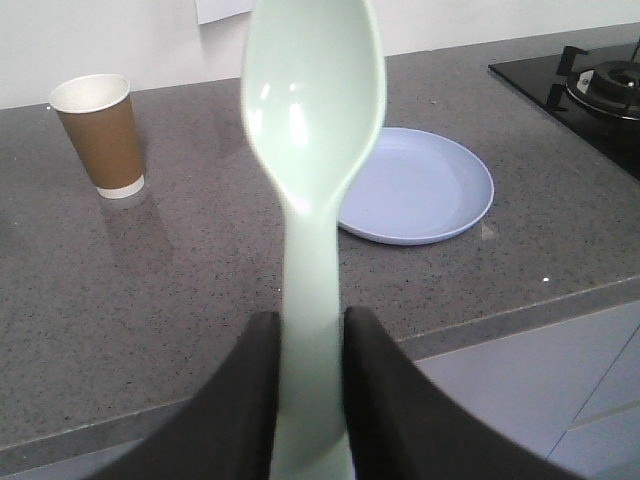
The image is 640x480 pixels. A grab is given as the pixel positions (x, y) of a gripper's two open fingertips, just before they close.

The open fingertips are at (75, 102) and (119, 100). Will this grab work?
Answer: No

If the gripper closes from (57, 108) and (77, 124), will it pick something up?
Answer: No

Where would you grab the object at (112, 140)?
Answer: [[53, 116], [134, 99]]

